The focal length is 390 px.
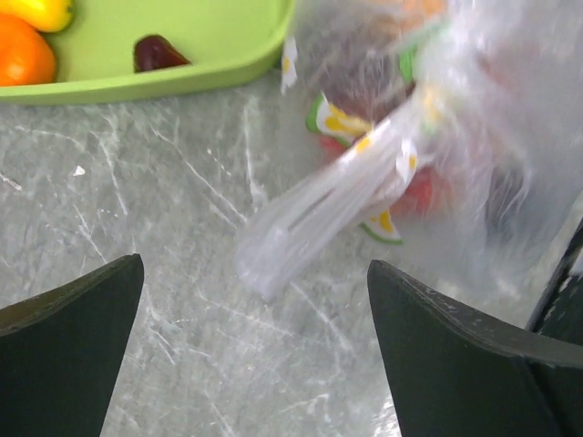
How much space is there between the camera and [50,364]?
85 millimetres

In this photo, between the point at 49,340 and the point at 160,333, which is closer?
the point at 49,340

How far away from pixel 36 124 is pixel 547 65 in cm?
44.5

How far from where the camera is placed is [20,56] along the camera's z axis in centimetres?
34.7

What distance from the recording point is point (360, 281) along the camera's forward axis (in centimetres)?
35.5

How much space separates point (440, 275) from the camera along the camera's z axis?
1.140 ft

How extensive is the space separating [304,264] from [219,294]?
6.30 inches

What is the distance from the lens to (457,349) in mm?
80

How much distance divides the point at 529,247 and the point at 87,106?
41.4cm

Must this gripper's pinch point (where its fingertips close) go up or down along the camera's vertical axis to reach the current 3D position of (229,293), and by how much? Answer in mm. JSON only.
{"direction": "down", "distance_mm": 51}

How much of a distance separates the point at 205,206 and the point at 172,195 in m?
0.035

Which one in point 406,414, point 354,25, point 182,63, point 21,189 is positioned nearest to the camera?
point 406,414

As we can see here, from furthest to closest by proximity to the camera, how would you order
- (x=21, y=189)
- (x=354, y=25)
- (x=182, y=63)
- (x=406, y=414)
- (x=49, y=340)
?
1. (x=21, y=189)
2. (x=182, y=63)
3. (x=354, y=25)
4. (x=406, y=414)
5. (x=49, y=340)

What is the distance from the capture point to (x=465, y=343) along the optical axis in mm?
78

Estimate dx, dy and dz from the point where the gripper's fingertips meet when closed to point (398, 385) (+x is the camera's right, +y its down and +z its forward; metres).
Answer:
(0.045, 0.030, -0.033)

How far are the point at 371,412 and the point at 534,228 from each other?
0.657 feet

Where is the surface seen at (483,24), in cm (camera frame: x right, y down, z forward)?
(10.5, -10.6, 22.0)

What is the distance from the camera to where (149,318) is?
36.4 centimetres

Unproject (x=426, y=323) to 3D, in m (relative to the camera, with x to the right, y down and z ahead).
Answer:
(0.032, 0.025, 0.096)

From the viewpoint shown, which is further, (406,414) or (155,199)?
(155,199)

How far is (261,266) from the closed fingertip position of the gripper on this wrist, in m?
0.084

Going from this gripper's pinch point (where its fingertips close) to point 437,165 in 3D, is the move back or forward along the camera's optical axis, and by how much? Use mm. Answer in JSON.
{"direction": "forward", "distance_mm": 85}

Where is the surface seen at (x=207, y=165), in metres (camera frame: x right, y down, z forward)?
(-0.082, -0.051, 0.377)

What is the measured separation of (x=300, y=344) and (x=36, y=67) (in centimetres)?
35.7

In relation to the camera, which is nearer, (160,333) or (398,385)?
(398,385)

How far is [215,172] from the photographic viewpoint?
14.79 inches

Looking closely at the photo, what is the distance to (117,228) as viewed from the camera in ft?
1.234
